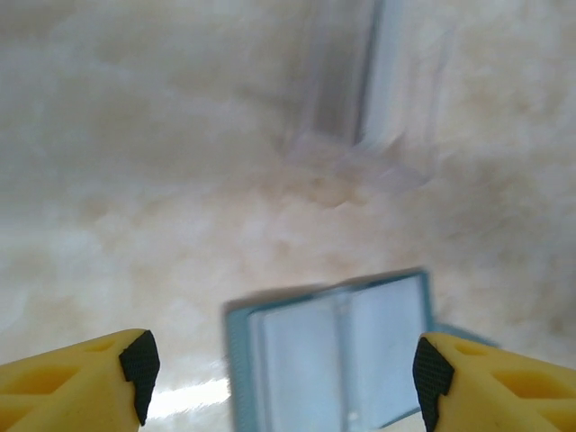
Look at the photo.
So how far away from us is pixel (445, 397) in this picture?
[1] 15.4 cm
[2] 3.9 cm
[3] 7.8 cm
[4] 2.0 cm

3

the depth at pixel (115, 323)?
[1] 18.4 cm
[2] 12.2 cm
[3] 27.7 cm

1

How far away from the viewer does pixel (229, 137) sit?
[1] 3.2 cm
[2] 11.2 cm
[3] 6.0 cm
[4] 21.0 cm

4

Say the depth of pixel (103, 141).
[1] 18.3 cm
[2] 13.0 cm

1

